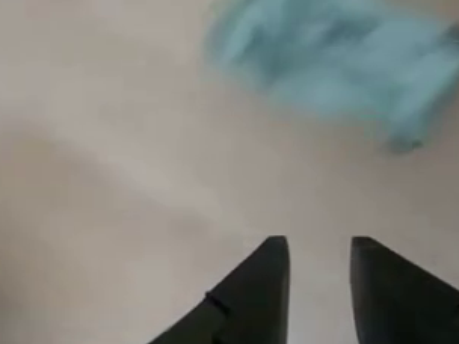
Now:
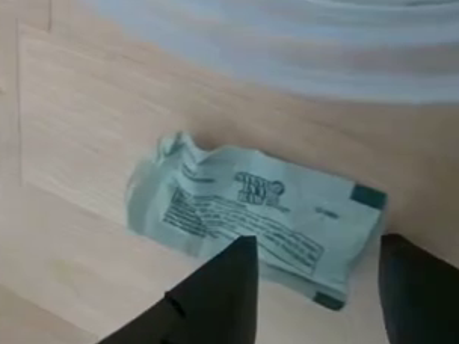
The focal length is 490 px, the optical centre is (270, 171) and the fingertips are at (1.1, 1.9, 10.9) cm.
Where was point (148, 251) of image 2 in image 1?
[219, 90]
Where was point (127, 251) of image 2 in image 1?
[198, 91]
